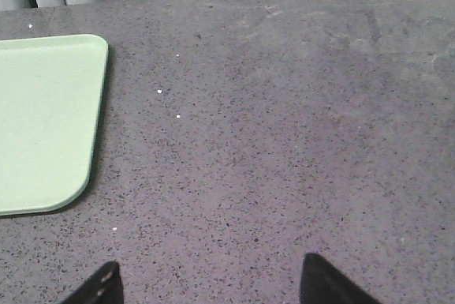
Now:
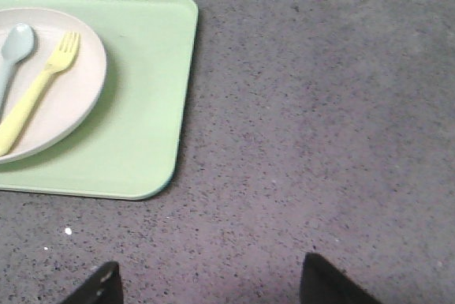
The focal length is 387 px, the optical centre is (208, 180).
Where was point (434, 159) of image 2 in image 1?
[328, 136]
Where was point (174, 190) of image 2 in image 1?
[91, 198]
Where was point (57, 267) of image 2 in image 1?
out of view
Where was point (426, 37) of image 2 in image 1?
[311, 44]
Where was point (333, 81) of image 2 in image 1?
[235, 88]
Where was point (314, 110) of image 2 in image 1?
[219, 112]
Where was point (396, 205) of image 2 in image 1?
[299, 179]
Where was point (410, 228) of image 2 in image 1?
[314, 196]
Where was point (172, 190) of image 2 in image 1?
[88, 198]
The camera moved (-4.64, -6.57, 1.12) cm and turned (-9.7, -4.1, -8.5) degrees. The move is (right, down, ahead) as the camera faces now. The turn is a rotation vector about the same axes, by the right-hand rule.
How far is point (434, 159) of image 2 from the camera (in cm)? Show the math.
Same point in image 1: (328, 136)
Lens distortion: small
Corrected for the turn = (328, 136) rotated by (9.7, 4.1, 8.5) degrees = (374, 88)
Disparity in y = 88 - 159 = -71 px
Pixels from centre = 88 - 180 = -92 px
Depth = (focal length * move down - pixels from centre * move ahead) / disparity = (387 * (-6.57) - (-92) * 1.12) / (-71) = (-2542.59 - (-103.04)) / (-71) = -2439.55 / (-71) = 34.4 cm
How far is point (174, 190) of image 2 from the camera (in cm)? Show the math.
Same point in image 1: (91, 198)
Lens distortion: small
Corrected for the turn = (91, 198) rotated by (9.7, 4.1, 8.5) degrees = (123, 117)
Disparity in y = 117 - 190 = -73 px
Pixels from centre = 117 - 180 = -63 px
Depth = (focal length * move down - pixels from centre * move ahead) / disparity = (387 * (-6.57) - (-63) * 1.12) / (-73) = (-2542.59 - (-70.56)) / (-73) = -2472.03 / (-73) = 33.9 cm
